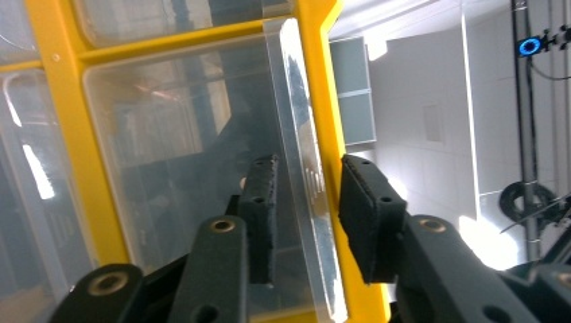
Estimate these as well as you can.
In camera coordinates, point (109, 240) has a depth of 0.114 m.
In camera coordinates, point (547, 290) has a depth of 0.056 m.
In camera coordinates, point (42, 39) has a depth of 0.105 m.
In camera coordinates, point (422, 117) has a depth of 2.332 m.
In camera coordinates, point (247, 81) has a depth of 0.096 m.
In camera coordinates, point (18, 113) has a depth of 0.106 m.
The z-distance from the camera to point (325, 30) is 0.107 m.
